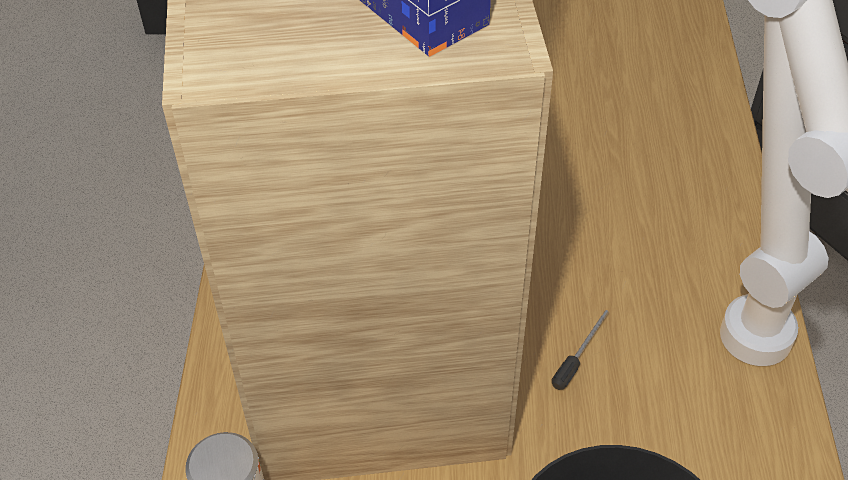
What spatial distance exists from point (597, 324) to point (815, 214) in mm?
1065

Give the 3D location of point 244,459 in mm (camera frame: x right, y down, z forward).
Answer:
(-163, 199, 974)

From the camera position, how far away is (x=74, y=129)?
2342 mm

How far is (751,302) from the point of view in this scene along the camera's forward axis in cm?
114.0

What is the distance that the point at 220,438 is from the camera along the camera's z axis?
98.8 centimetres

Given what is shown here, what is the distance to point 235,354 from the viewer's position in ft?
2.98

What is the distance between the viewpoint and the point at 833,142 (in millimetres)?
909

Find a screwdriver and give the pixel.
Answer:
(573, 361)

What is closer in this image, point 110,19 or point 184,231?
point 184,231

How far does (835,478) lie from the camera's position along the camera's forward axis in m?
1.09

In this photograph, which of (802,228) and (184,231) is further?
(184,231)

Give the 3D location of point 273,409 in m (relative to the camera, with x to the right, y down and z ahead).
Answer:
(-0.138, 0.155, 0.981)

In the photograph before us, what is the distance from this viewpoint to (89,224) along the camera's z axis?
2.17 m

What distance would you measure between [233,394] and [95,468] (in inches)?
30.42

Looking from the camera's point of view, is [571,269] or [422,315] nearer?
[422,315]

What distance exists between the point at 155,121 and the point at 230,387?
1318 mm

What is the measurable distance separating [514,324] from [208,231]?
0.28m

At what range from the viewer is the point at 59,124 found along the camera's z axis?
2.35 m
